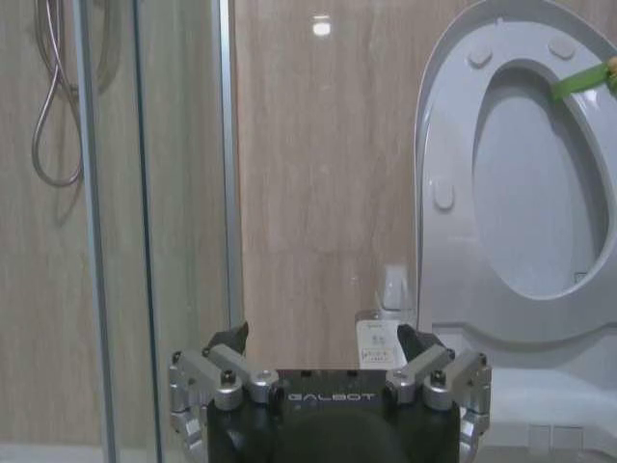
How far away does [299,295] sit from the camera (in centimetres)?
83.1

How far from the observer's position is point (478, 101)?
0.491 metres

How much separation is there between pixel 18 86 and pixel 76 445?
759mm

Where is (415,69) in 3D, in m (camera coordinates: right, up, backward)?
(0.255, 0.310, -0.767)

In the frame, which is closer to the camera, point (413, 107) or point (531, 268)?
point (531, 268)

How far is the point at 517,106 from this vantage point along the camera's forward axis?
516 millimetres

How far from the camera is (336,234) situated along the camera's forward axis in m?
0.815

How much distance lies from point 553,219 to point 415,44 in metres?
0.441

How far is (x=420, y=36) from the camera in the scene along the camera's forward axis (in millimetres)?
762

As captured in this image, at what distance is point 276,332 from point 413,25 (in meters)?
0.677

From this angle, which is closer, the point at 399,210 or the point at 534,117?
the point at 534,117

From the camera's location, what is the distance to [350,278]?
81.8cm

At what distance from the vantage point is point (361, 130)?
0.790 metres

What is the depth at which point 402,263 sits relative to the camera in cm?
80.4

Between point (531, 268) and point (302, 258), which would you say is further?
point (302, 258)

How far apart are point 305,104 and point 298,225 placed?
9.15 inches

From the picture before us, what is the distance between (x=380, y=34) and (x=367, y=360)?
59.3 cm

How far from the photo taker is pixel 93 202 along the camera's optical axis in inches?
19.85

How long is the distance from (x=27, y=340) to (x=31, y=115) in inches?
18.53

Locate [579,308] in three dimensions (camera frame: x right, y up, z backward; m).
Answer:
(0.400, -0.078, -0.465)

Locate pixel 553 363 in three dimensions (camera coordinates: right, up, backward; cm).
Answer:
(37.7, -14.5, -48.6)
